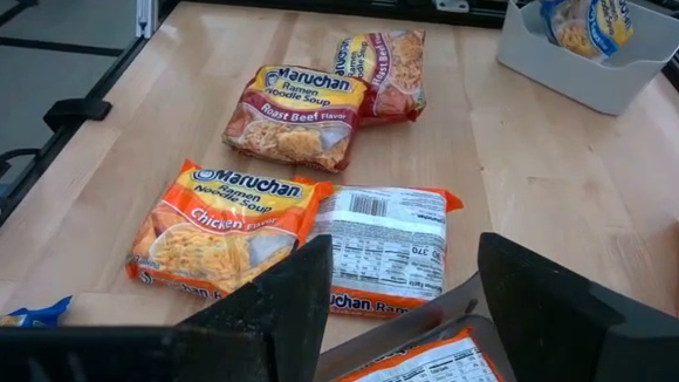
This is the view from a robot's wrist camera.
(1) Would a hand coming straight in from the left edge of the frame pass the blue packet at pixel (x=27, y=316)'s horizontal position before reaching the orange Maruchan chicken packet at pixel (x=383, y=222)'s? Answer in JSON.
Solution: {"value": "yes"}
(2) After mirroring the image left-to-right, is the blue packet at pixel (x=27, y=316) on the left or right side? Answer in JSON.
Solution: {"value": "right"}
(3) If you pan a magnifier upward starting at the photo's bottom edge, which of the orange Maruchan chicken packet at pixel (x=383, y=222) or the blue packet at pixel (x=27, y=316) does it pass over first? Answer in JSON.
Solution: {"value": "the blue packet"}
